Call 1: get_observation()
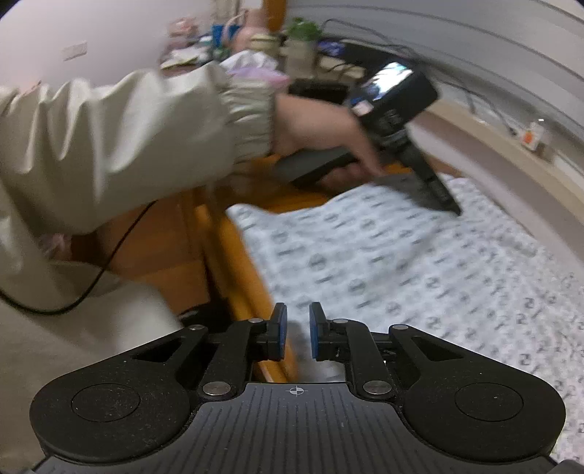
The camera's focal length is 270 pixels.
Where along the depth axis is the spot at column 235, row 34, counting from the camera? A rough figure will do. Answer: 760 mm.
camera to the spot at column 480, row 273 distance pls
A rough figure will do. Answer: 235 mm.
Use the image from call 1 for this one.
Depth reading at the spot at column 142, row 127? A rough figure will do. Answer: 185 mm.
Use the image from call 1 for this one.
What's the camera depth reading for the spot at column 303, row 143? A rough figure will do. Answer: 278 mm.
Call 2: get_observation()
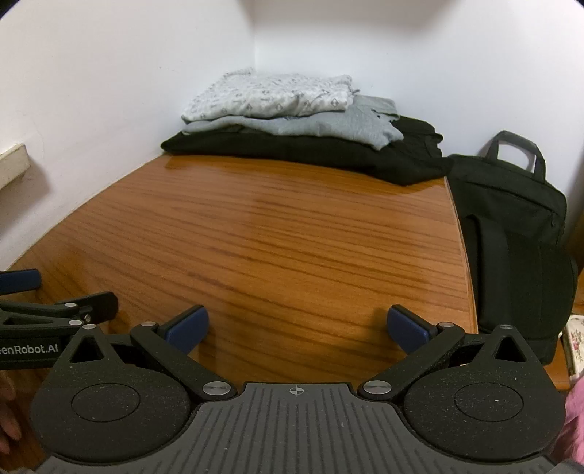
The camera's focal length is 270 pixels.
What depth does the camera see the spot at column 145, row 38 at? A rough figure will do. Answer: 269 mm.
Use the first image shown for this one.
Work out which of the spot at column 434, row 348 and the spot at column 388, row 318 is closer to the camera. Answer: The spot at column 434, row 348.
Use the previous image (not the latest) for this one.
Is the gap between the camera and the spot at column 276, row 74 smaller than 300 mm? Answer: No.
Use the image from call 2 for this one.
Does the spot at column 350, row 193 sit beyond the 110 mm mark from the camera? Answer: Yes.
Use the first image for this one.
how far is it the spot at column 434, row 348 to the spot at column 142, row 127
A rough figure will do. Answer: 243 mm.
